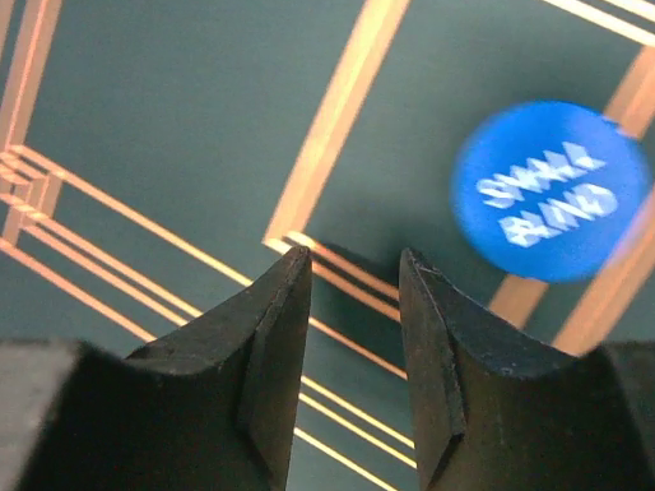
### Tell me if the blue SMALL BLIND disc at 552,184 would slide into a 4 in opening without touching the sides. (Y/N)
Y

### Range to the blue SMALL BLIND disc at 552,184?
about 5.2 in

